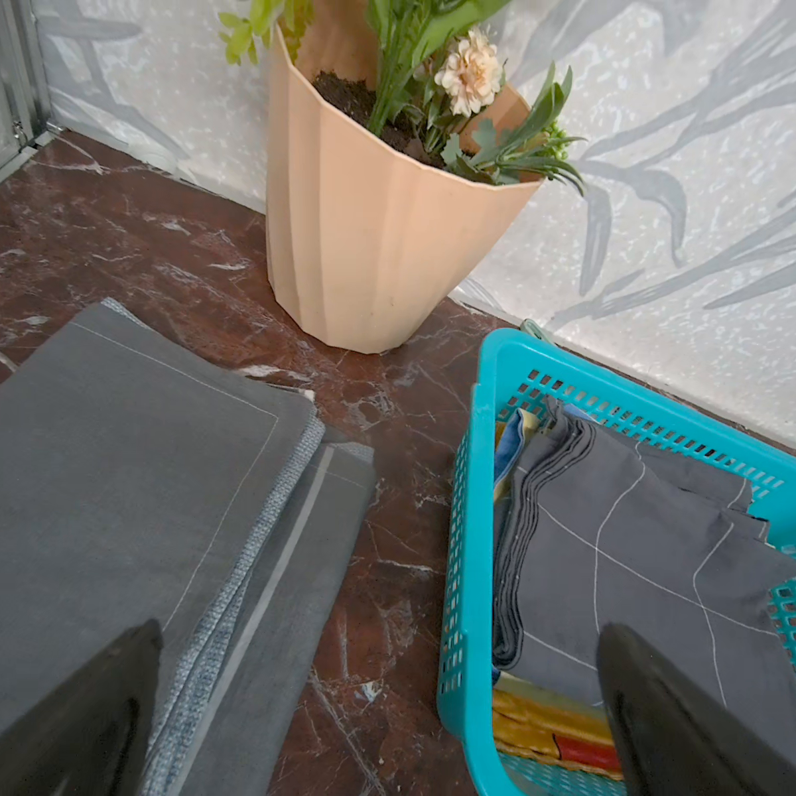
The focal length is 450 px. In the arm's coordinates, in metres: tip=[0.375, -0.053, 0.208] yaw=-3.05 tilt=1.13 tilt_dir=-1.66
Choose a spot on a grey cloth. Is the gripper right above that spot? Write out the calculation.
Grey cloth: pixel (69, 521)
Where the gripper would land: (250, 703)
Gap right in the image ~ -0.111 m
Gap up in the image ~ 0.078 m
Image right, in the arm's axes = (cos(yaw), sin(yaw)) = (cos(-3.05), sin(-3.05)) = (-0.996, -0.091)
Image up, in the arm's axes = (-sin(yaw), cos(yaw)) = (0.091, -0.996)
Move = gap right * image right + gap up * image up = -0.111 * (-0.996, -0.091) + 0.078 * (0.091, -0.996) = (0.118, -0.068) m
Goal = tip + move = (0.375, -0.053) + (0.118, -0.068) = (0.493, -0.121) m
Length of the move = sqrt(0.118**2 + (-0.068)**2) = 0.136 m
Lined up (within 0.02 m)? 0.136 >= 0.02, so no
